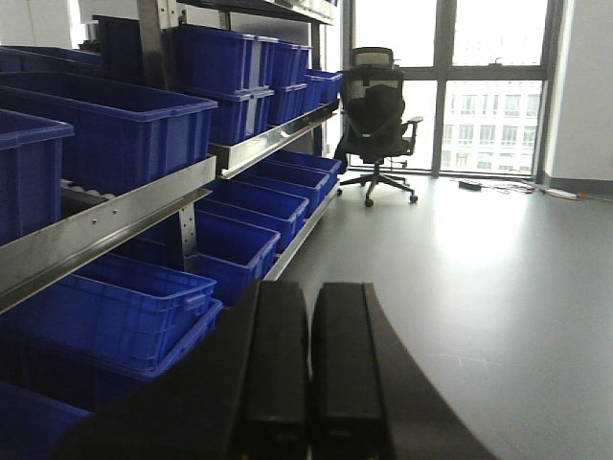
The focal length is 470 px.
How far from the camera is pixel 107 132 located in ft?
3.044

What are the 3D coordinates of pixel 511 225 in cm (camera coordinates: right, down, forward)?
(130.9, 10.6, 293.3)

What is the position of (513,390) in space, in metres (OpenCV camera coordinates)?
(0.670, 0.567, 1.491)

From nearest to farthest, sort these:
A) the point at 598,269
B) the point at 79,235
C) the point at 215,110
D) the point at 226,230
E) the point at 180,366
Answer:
the point at 180,366, the point at 79,235, the point at 215,110, the point at 226,230, the point at 598,269

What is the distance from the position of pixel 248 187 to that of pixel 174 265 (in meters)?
0.899

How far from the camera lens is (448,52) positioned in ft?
12.832

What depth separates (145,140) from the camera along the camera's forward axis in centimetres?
93.4

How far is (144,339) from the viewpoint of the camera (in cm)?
99.3

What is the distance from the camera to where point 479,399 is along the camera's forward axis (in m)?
1.457

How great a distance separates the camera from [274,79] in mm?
1755

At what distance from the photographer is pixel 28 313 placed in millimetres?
1051

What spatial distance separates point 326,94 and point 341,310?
2.574 m

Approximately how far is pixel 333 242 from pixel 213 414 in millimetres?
2618

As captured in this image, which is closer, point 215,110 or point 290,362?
point 290,362

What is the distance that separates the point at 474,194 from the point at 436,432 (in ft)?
12.381

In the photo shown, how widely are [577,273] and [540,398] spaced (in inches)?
41.53

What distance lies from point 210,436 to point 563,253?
2.845m

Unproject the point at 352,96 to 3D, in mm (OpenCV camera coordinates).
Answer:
(379, -779, 3297)

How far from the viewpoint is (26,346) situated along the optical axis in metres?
1.051

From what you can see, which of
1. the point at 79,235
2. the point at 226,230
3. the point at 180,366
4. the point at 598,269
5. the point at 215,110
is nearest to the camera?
the point at 180,366

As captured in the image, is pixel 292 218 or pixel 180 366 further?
pixel 292 218

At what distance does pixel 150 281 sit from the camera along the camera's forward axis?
1291 mm

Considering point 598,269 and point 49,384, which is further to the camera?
point 598,269
